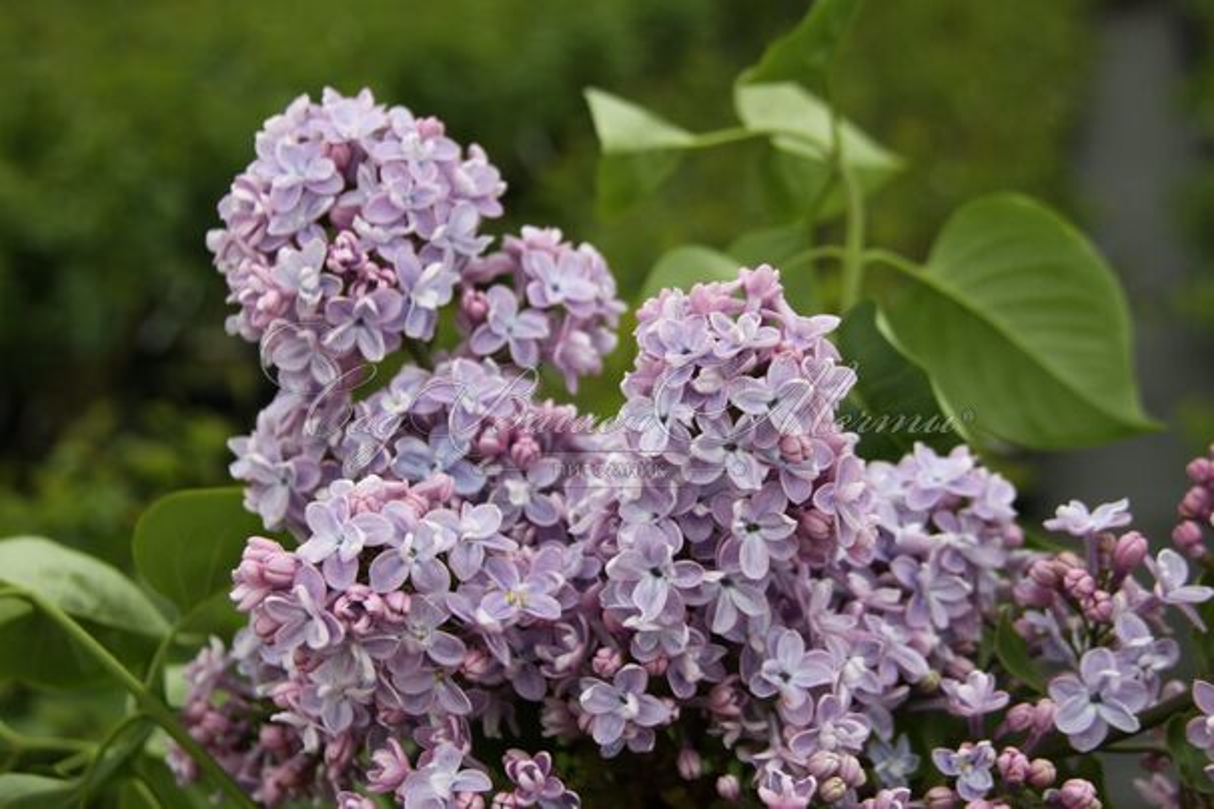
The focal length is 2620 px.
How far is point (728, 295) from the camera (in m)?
0.475
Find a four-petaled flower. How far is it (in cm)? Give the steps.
Location: (1096, 699)
Opposite edges: (1066, 733), (1126, 669)
Span in pixels = √((1126 - 1066)² + (733 - 669)²) = 88 px
Physical span ≈ 1.7 cm
Depth = focal length · physical span / span in pixels = 2620 · 1.7 / 88 = 50.6 cm
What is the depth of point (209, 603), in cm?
58.6
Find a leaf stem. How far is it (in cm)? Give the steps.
Location: (852, 221)
Opposite edges: (832, 105), (854, 305)
Span in pixels = √((854 - 832)² + (305 - 105)²) = 201 px
Physical span ≈ 5.1 cm
Depth = focal length · physical span / span in pixels = 2620 · 5.1 / 201 = 66.5 cm
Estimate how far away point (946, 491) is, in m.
0.525
